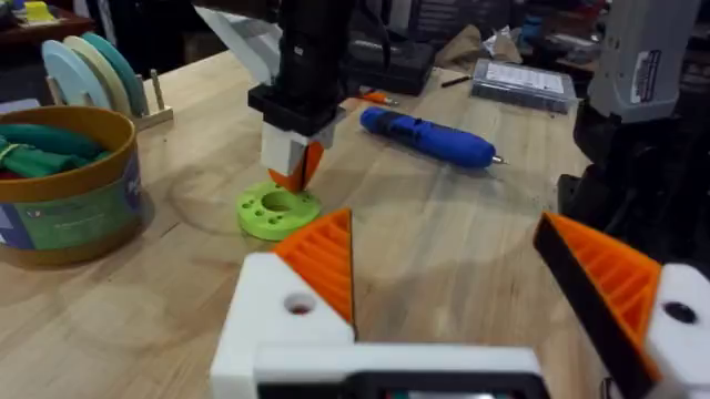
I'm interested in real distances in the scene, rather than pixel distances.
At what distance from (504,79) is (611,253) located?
73.6 cm

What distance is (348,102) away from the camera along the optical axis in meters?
0.726

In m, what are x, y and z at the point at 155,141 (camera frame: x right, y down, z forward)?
(-0.267, -0.085, 0.550)

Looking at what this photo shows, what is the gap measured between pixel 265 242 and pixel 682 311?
33.7 cm

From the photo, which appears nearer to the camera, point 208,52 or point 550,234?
point 550,234

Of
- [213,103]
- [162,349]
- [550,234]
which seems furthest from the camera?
[213,103]

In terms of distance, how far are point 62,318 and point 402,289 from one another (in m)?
0.280

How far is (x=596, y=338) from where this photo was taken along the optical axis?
0.498 feet

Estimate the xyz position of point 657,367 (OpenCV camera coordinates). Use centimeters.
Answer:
(9.5, 5.1, 12.6)

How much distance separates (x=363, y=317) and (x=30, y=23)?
151.8 centimetres

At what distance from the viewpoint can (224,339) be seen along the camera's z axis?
117 mm

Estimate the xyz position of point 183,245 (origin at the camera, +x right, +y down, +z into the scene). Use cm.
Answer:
(-16.5, 4.1, 39.5)

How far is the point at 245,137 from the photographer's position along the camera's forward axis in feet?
1.910

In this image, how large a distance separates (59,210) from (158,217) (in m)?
0.109

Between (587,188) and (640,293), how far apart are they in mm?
325

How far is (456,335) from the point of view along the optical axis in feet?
1.115

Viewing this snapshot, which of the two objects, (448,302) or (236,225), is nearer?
(448,302)

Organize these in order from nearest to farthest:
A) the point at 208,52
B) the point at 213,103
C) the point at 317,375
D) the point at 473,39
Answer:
the point at 317,375 < the point at 213,103 < the point at 473,39 < the point at 208,52

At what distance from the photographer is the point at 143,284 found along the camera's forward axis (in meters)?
0.351

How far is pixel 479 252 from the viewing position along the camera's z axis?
1.404 ft

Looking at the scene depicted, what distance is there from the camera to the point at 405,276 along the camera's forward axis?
0.389 meters

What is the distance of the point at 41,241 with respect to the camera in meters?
0.330

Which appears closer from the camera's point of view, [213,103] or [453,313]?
[453,313]
